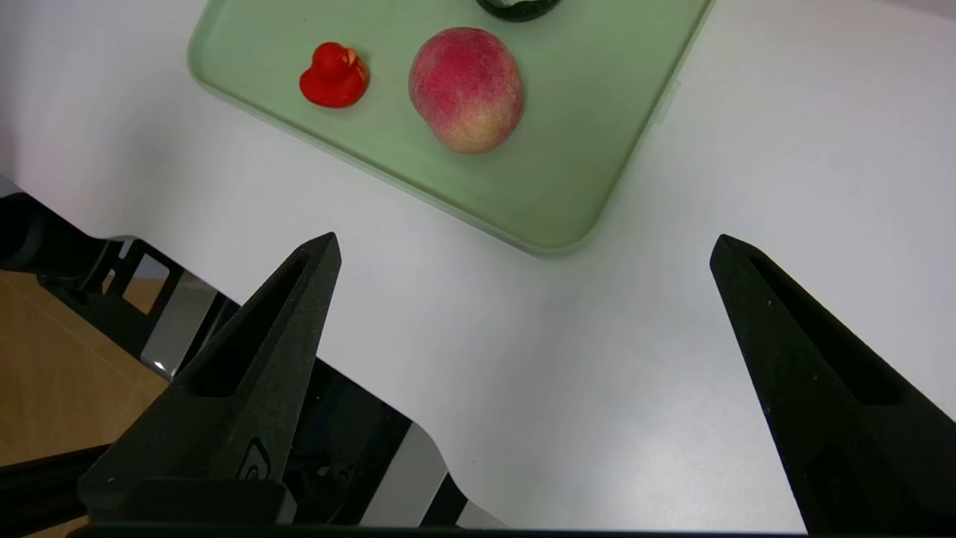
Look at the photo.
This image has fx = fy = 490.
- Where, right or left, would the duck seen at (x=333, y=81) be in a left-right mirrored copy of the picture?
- Right
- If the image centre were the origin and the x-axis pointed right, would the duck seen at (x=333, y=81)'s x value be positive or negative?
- Negative
